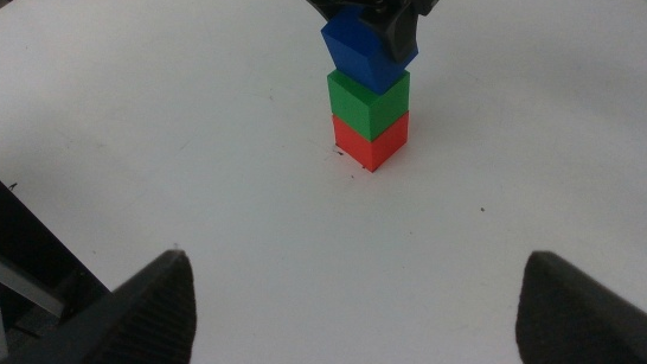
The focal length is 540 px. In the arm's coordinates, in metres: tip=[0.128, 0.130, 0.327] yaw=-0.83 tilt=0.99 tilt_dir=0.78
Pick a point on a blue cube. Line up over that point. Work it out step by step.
Blue cube: at (369, 50)
Going straight down, the gripper lands: below the image
Error right in the image ~ 0.013 m
Error up in the image ~ 0.239 m
Image right, in the arm's axes = (cos(yaw), sin(yaw)) = (cos(-0.83), sin(-0.83)) = (0.675, -0.738)
Image up, in the arm's axes = (-sin(yaw), cos(yaw)) = (0.738, 0.675)
Move = error right * image right + error up * image up = 0.013 * (0.675, -0.738) + 0.239 * (0.738, 0.675) = (0.185, 0.152) m
Goal = tip + move = (0.128, 0.130) + (0.185, 0.152) = (0.313, 0.282) m
Length of the move = sqrt(0.185**2 + 0.152**2) = 0.239 m
Lined up to begin with (within 0.02 m)? 0.239 >= 0.02, so no
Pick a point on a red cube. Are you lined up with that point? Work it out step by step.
Red cube: at (369, 146)
Going straight down, the gripper lands: below the image
Error right in the image ~ 0.013 m
Error up in the image ~ 0.238 m
Image right, in the arm's axes = (cos(yaw), sin(yaw)) = (cos(-0.83), sin(-0.83)) = (0.675, -0.738)
Image up, in the arm's axes = (-sin(yaw), cos(yaw)) = (0.738, 0.675)
Move = error right * image right + error up * image up = 0.013 * (0.675, -0.738) + 0.238 * (0.738, 0.675) = (0.184, 0.151) m
Goal = tip + move = (0.128, 0.130) + (0.184, 0.151) = (0.312, 0.281) m
Length of the move = sqrt(0.184**2 + 0.151**2) = 0.238 m
Lined up (within 0.02 m)? 0.238 >= 0.02, so no
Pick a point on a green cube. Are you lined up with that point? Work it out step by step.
Green cube: at (369, 102)
Going straight down, the gripper lands: below the image
Error right in the image ~ 0.013 m
Error up in the image ~ 0.238 m
Image right, in the arm's axes = (cos(yaw), sin(yaw)) = (cos(-0.83), sin(-0.83)) = (0.675, -0.738)
Image up, in the arm's axes = (-sin(yaw), cos(yaw)) = (0.738, 0.675)
Move = error right * image right + error up * image up = 0.013 * (0.675, -0.738) + 0.238 * (0.738, 0.675) = (0.184, 0.151) m
Goal = tip + move = (0.128, 0.130) + (0.184, 0.151) = (0.312, 0.281) m
Length of the move = sqrt(0.184**2 + 0.151**2) = 0.238 m
Lined up (within 0.02 m)? 0.238 >= 0.02, so no
